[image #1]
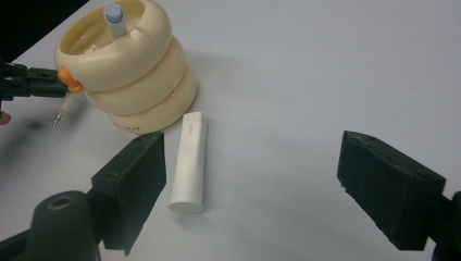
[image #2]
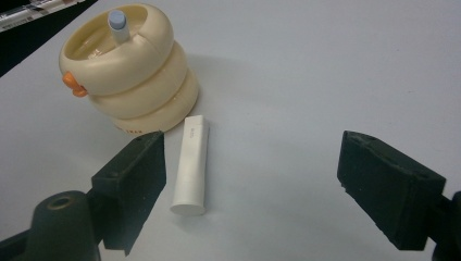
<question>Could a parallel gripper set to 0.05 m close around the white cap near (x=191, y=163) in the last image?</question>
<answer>yes</answer>
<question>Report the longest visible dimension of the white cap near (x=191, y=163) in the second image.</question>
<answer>0.088 m</answer>
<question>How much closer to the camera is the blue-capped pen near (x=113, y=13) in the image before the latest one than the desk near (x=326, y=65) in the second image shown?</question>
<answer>0.091 m</answer>
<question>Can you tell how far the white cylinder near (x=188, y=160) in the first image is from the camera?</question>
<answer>0.191 m</answer>
